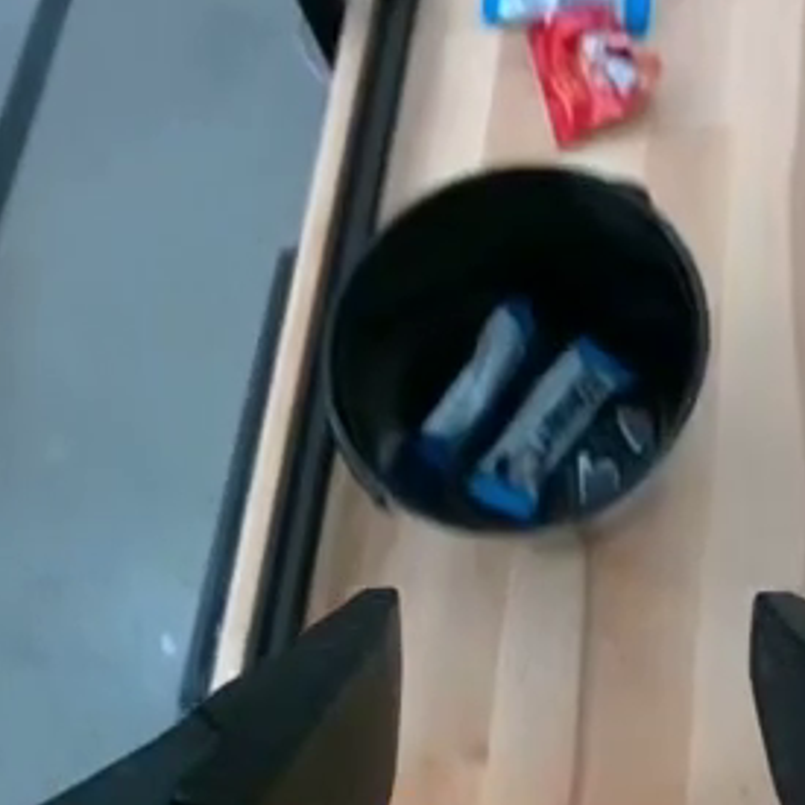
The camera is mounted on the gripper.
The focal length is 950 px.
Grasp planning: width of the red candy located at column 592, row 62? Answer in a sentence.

The real-world width of the red candy located at column 592, row 62 is close to 5.3 centimetres.

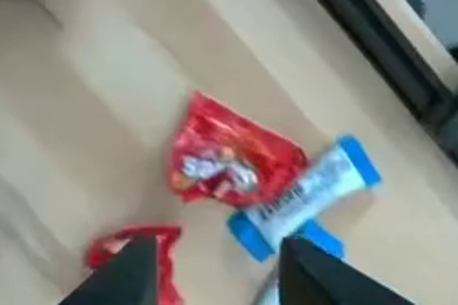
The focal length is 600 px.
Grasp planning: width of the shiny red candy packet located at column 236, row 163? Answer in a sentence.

The real-world width of the shiny red candy packet located at column 236, row 163 is close to 7.1 centimetres.

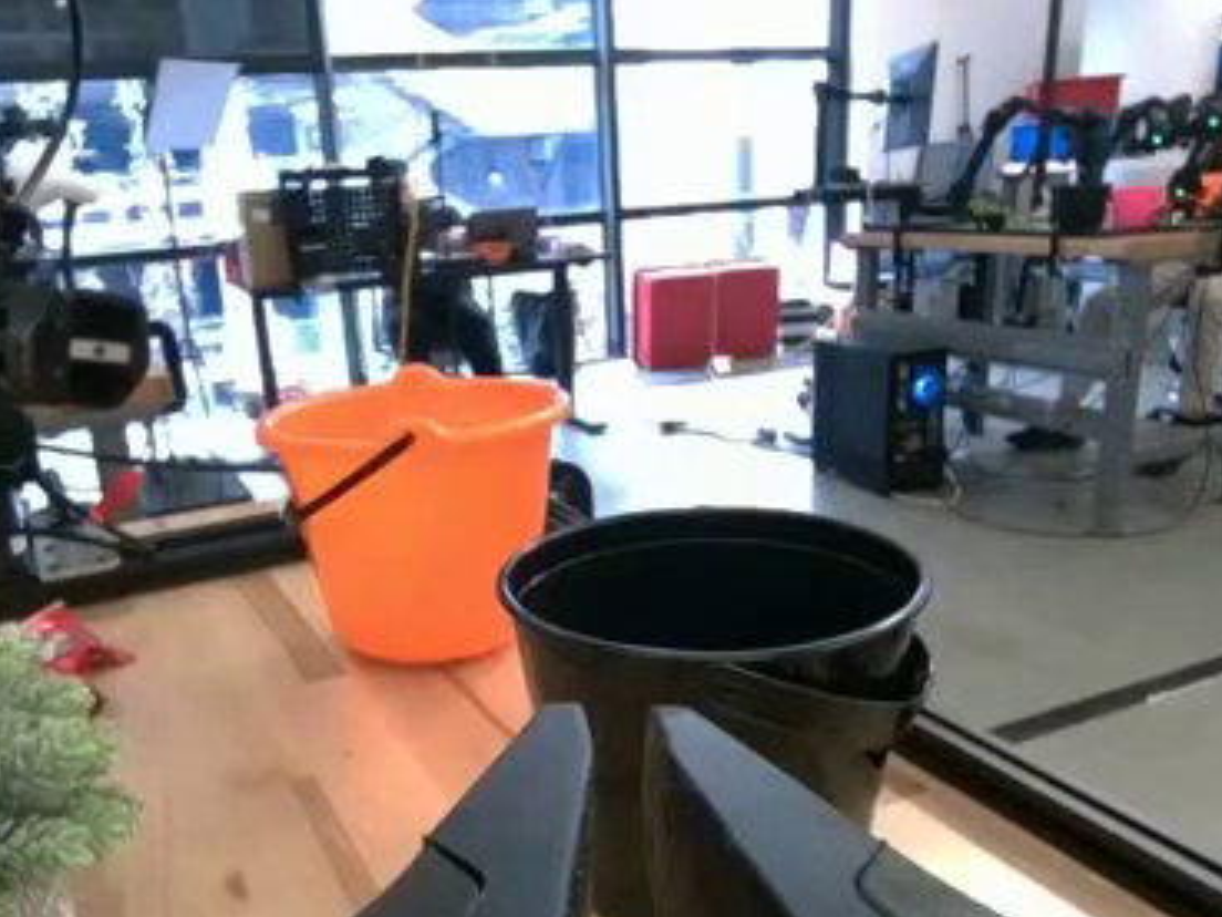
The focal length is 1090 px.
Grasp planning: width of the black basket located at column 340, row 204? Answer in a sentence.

The real-world width of the black basket located at column 340, row 204 is close to 35.5 centimetres.

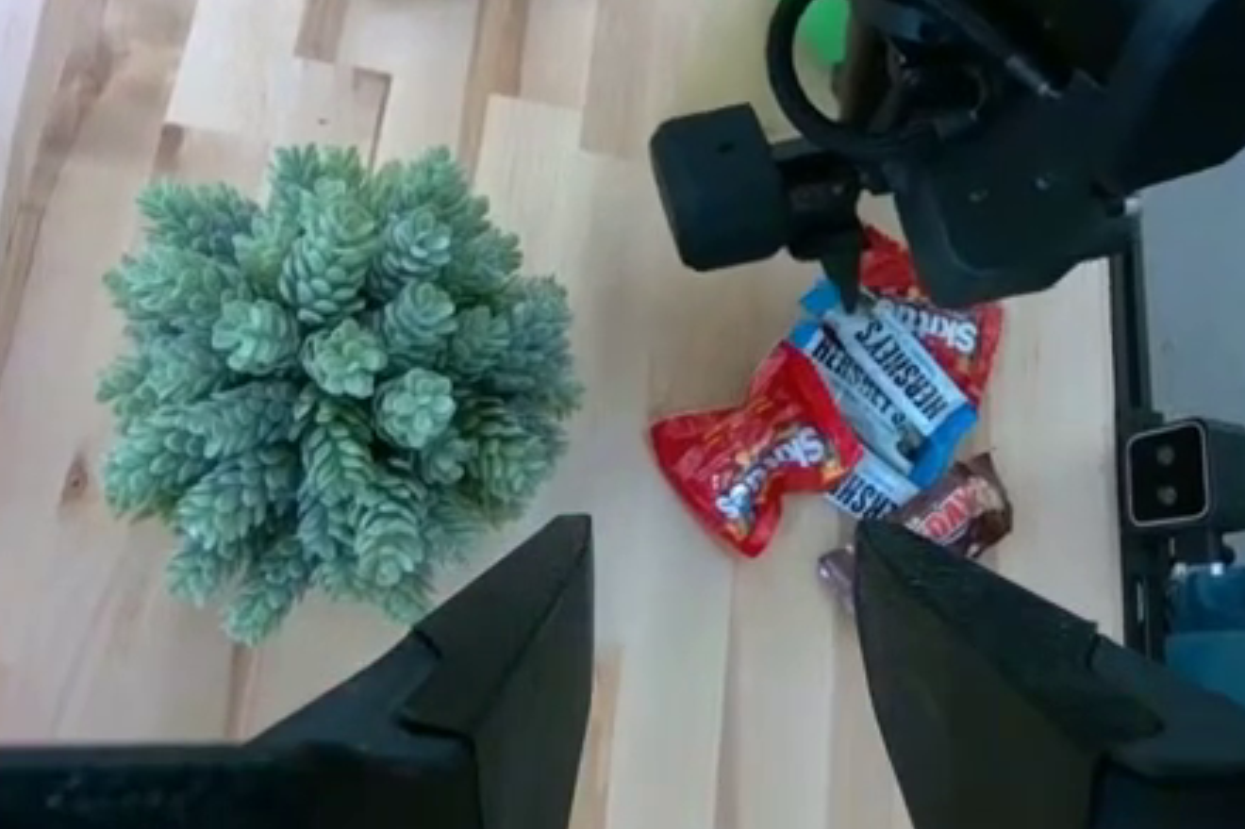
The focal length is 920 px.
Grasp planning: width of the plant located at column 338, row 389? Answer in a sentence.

The real-world width of the plant located at column 338, row 389 is close to 13.4 centimetres.

